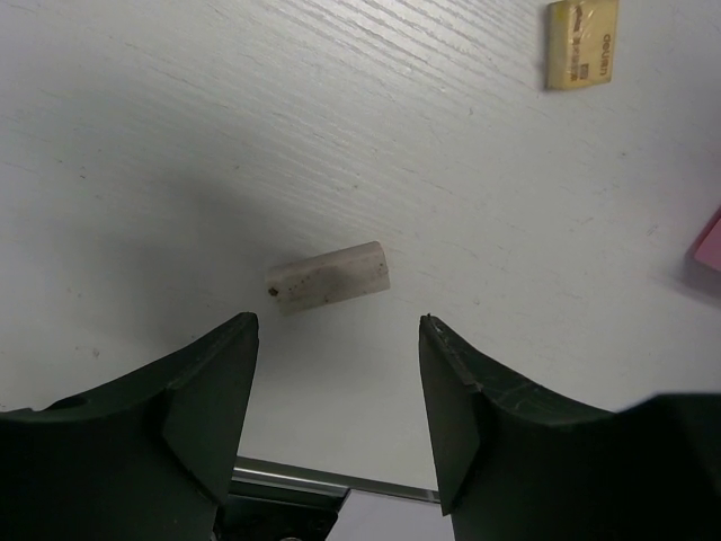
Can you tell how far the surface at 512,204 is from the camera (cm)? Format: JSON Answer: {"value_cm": 20.8}
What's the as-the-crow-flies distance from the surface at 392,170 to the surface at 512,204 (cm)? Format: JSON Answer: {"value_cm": 6.1}
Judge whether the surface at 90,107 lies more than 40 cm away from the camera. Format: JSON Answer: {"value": false}
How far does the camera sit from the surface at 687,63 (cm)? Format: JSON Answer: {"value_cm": 19.2}
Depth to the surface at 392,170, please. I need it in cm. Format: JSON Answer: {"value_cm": 19.1}
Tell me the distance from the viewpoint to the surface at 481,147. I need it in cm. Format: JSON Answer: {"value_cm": 19.3}
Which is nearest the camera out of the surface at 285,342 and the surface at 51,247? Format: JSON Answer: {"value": "surface at 51,247"}
